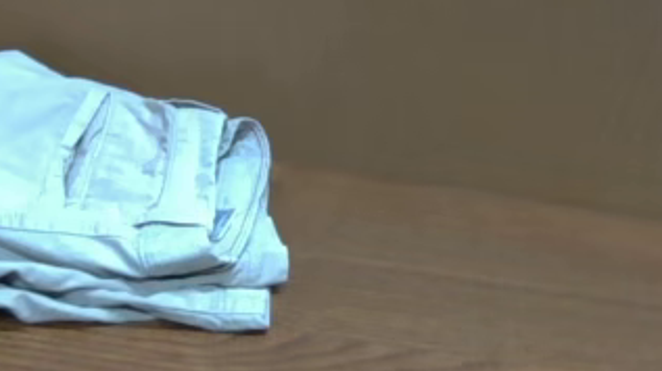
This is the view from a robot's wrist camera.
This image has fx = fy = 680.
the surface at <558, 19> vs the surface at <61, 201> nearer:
The surface at <61, 201>.
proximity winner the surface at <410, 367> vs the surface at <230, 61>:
The surface at <410, 367>.
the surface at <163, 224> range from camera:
0.423 m.
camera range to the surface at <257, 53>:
0.575 m.
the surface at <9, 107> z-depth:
0.509 m.
